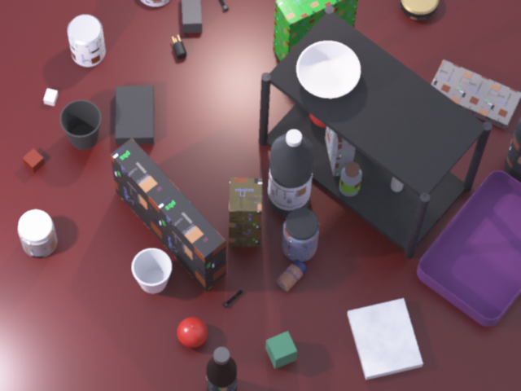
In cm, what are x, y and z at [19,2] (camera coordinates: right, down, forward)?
(-53.4, -42.8, 380.6)

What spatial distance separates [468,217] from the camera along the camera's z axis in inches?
142.62

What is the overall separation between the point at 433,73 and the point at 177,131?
0.574 m

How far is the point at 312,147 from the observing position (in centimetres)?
341.7

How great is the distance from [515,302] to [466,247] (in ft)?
0.509

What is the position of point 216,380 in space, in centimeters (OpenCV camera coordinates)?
(-8.6, 35.6, 332.5)

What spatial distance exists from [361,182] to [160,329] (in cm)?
52.7

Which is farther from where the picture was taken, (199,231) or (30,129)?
(30,129)

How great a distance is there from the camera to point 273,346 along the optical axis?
3.444 meters

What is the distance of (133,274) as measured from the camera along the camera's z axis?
3.475m

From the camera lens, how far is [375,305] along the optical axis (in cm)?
352.4

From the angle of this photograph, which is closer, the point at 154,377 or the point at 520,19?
the point at 154,377

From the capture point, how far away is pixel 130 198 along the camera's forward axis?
3.558 metres

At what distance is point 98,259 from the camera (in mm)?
3573

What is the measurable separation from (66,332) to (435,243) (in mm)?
784

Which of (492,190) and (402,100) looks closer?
(402,100)

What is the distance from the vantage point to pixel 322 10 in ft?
11.744
